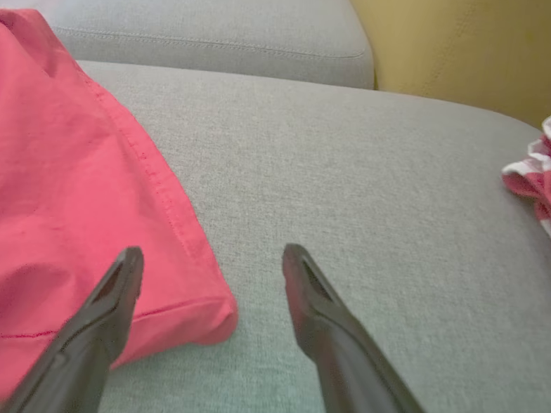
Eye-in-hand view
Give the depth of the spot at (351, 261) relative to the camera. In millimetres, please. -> From the lens, the spot at (351, 261) is about 216 mm away.
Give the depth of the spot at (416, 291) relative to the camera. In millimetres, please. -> From the lens, the spot at (416, 291) is about 213 mm away.
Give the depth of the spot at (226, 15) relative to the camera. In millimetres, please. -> From the lens, the spot at (226, 15) is about 555 mm away.
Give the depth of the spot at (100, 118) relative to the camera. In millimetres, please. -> From the lens, the spot at (100, 118) is about 217 mm away.
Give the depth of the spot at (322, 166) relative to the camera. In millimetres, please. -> From the lens, the spot at (322, 166) is about 274 mm away.
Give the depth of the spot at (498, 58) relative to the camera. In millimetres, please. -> From the lens, the spot at (498, 58) is about 499 mm away.
